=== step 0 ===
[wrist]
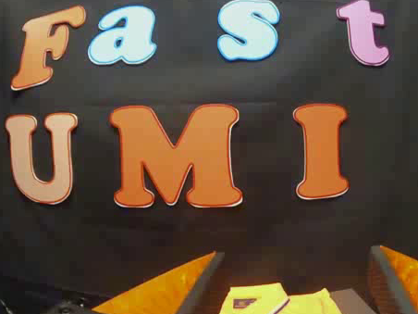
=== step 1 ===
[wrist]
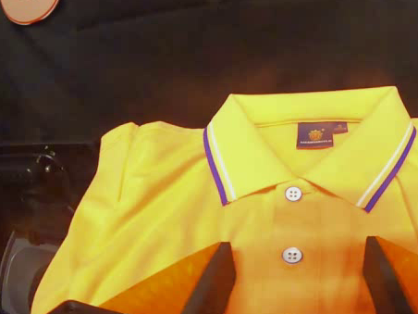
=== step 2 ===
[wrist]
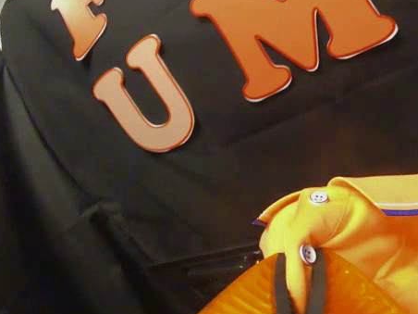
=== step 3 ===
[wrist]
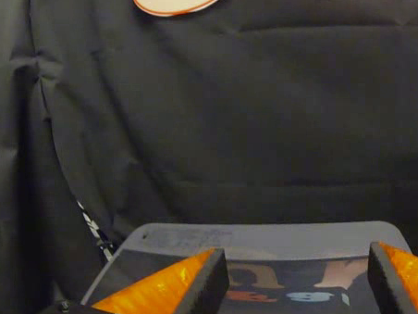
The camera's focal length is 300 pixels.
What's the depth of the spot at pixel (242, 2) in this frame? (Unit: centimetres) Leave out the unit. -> 56.4
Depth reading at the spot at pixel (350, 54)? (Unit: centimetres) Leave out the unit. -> 53.4
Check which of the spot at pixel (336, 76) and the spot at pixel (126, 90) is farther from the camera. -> spot at pixel (126, 90)
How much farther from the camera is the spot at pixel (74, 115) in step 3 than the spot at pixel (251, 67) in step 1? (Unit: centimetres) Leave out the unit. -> 18.2
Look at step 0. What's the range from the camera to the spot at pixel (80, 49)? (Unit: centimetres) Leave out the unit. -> 95.3
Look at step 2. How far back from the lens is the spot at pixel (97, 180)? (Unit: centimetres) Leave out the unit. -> 105.6
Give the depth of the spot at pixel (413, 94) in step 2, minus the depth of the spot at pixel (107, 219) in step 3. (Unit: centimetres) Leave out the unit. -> -36.3
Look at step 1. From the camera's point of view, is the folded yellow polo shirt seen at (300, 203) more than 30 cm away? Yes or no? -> No.
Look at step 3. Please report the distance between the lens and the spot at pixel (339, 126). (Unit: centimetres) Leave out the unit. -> 60.8
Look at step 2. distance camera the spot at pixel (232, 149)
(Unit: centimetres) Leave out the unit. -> 81.2
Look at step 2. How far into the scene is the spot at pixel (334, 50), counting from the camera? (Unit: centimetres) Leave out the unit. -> 57.2
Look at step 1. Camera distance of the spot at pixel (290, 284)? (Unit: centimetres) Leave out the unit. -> 12.3
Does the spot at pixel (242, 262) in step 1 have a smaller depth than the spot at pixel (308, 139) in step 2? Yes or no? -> Yes.
